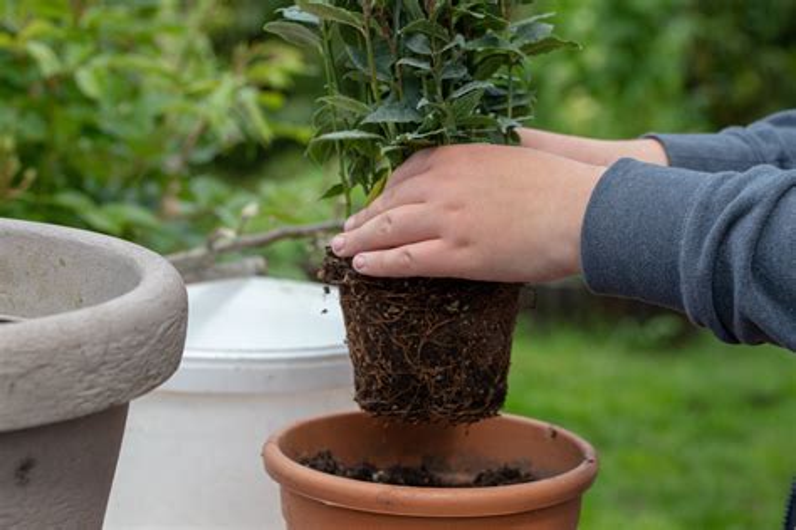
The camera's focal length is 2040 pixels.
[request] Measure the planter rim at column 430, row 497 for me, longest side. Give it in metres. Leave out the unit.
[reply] 0.21
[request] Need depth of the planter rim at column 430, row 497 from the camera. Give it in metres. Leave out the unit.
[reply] 1.33
